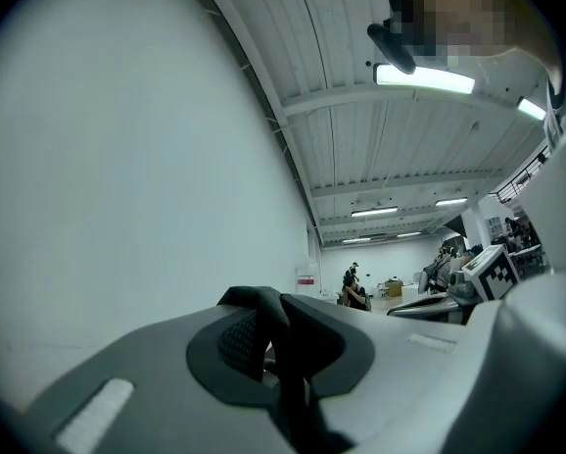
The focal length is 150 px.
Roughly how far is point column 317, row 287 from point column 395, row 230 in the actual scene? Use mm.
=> The distance is about 4834 mm.
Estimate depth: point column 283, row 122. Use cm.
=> 137.4 cm, roughly.
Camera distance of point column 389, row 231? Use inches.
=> Approximately 185.9 in.
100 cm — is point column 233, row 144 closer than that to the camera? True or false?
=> True.
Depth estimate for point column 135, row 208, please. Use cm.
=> Maybe 26.2 cm.
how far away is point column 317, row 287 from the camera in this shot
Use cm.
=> Its depth is about 156.9 cm.
